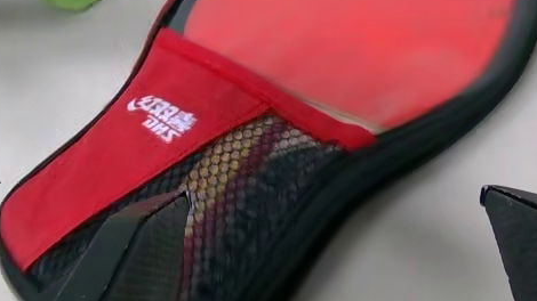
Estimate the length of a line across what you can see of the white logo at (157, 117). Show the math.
Physical span ≈ 1.4 cm
Edges: (149, 129), (169, 102)
Span in the image = √((169 - 149)² + (129 - 102)²) = 34 px
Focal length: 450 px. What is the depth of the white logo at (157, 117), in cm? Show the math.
Distance from the camera = focal length × physical span / span in the image = 450 × 1.4 / 34 = 18.5 cm
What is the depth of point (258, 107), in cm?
17.9
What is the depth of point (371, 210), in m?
0.17
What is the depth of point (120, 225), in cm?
7.6
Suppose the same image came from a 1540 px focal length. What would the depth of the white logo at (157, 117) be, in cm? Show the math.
Distance from the camera = focal length × physical span / span in the image = 1540 × 1.4 / 34 = 63.4 cm
